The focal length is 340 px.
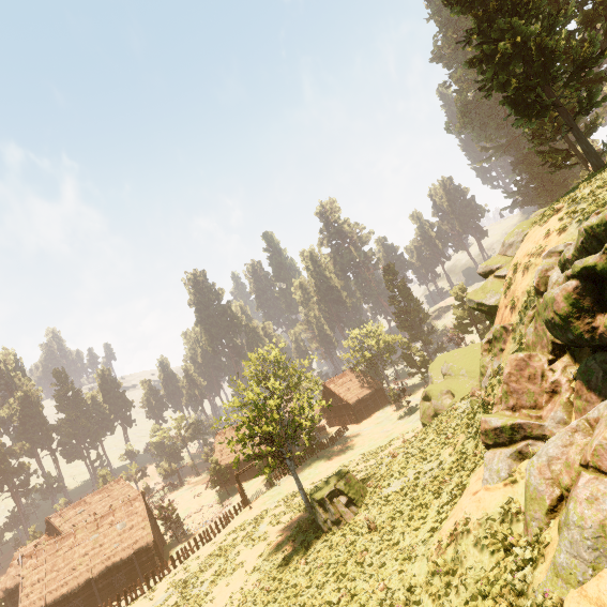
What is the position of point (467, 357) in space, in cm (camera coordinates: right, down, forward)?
(1440, 483, 3060)

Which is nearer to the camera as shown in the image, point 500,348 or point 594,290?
point 594,290

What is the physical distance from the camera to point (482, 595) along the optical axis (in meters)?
8.45

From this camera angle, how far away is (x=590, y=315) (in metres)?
8.60

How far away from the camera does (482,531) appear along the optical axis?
10018mm

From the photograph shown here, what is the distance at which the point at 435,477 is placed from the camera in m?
17.1

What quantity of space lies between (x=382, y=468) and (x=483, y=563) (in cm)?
1487

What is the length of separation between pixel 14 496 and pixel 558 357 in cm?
9731

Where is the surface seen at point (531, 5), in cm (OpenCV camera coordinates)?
(1130, -1474, 1804)

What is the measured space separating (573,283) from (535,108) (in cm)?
1425

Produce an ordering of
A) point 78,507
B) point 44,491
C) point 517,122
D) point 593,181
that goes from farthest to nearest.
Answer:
1. point 44,491
2. point 78,507
3. point 517,122
4. point 593,181

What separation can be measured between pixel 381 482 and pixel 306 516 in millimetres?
8526

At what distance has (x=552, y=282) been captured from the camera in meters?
12.4

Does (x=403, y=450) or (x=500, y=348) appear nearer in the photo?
(x=500, y=348)

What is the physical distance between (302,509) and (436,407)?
555 inches

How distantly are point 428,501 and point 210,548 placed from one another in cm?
2458

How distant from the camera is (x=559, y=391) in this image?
11.1m

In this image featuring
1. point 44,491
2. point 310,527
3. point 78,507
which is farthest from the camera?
point 44,491

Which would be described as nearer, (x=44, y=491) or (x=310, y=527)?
(x=310, y=527)

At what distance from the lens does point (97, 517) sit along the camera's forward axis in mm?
37435

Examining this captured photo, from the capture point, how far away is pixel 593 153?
18.1 meters

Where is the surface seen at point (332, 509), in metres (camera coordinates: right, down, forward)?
(1.70, 12.33, 20.06)

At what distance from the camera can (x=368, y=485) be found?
874 inches
